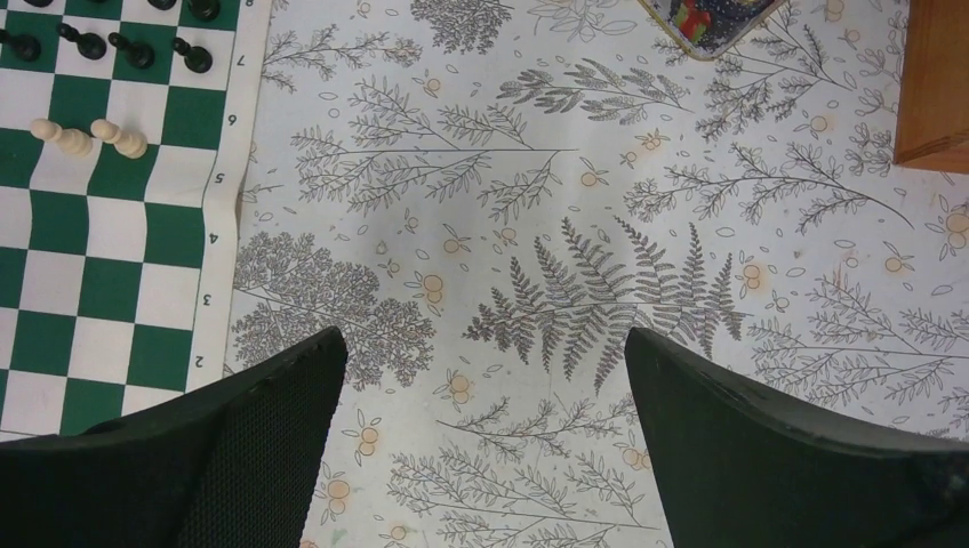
I need to move sideways to line up with the pawn at (197, 56), and the move is 17.4 cm left.
The Euclidean distance from the gripper fingertips to the board at (119, 227) is 27.4 cm.
Depth-wise, along the approach, the pawn at (197, 56) lies in front of the fingers by 20.8 cm.
